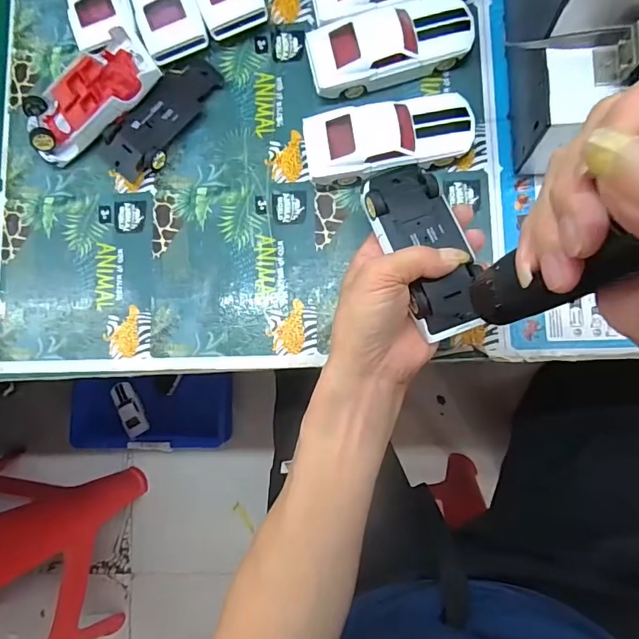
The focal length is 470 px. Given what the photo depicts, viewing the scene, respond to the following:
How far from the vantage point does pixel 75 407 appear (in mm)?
1085

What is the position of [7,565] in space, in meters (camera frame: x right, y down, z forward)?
(-0.508, 0.401, 0.763)

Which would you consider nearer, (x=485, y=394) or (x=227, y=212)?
(x=227, y=212)

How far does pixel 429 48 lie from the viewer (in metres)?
0.37

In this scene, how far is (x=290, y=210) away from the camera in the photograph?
0.39 meters

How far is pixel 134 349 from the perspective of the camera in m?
0.40

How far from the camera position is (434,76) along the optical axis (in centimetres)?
38.7

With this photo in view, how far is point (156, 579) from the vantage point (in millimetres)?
1165

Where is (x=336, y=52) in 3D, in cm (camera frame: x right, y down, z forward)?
(1.4, -21.0, 37.0)

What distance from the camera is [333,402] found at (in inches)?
12.17

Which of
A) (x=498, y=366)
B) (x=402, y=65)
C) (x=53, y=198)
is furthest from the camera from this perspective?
(x=498, y=366)

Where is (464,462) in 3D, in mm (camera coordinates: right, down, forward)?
(314, 310, 1011)

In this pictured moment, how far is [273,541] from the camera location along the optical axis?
326mm

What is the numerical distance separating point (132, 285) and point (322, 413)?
0.21m

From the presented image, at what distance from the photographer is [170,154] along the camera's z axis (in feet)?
1.34

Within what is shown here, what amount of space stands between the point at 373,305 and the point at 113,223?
0.839 ft

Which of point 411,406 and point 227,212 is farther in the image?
point 411,406

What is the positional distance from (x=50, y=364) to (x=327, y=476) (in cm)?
26.1

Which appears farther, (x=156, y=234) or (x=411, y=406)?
(x=411, y=406)

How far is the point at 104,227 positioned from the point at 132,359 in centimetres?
12.0

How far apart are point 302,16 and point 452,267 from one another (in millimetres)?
270

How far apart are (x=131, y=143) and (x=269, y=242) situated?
0.473ft

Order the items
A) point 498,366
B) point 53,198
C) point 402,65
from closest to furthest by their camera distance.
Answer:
point 402,65 < point 53,198 < point 498,366
